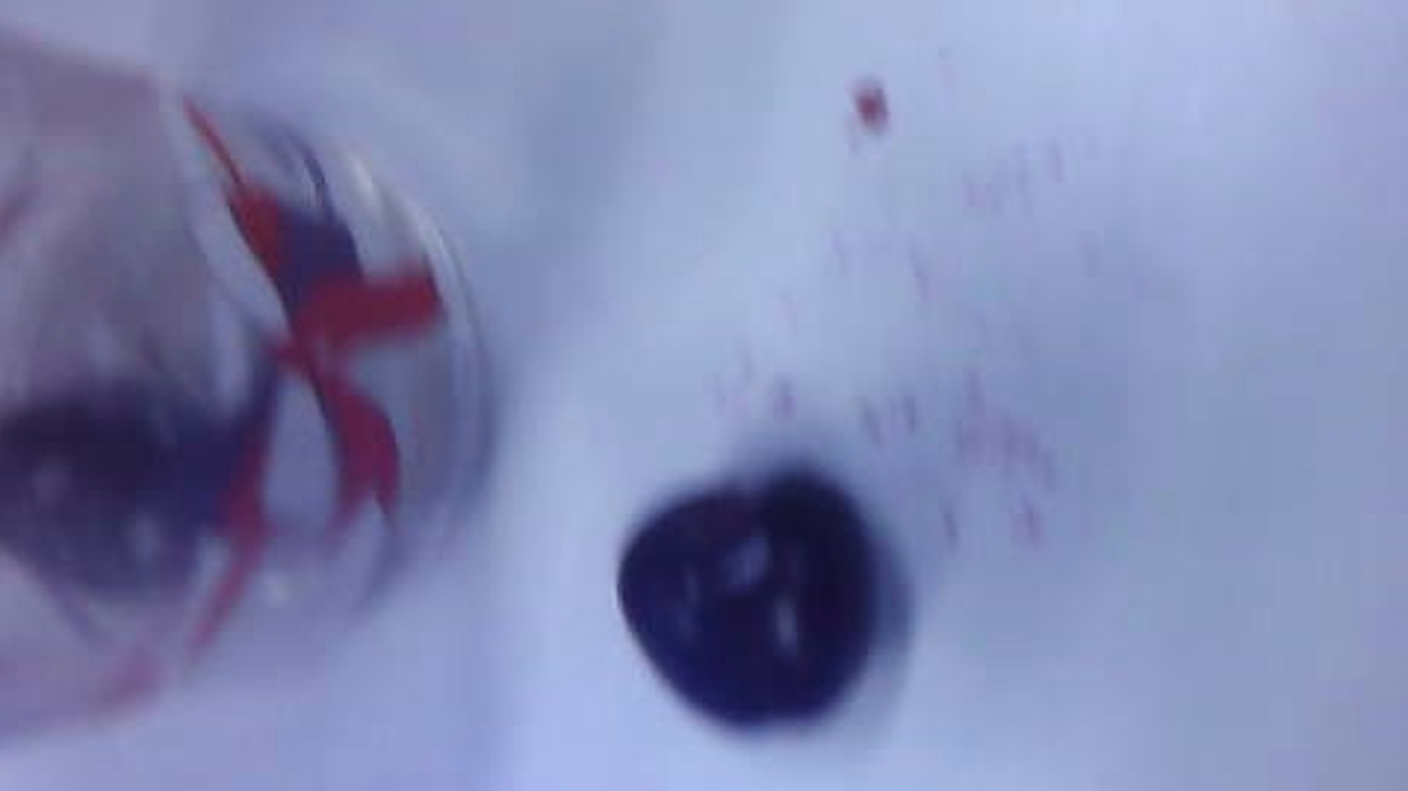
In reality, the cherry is 2.9 cm wide.
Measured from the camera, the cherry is 14.5 cm away.
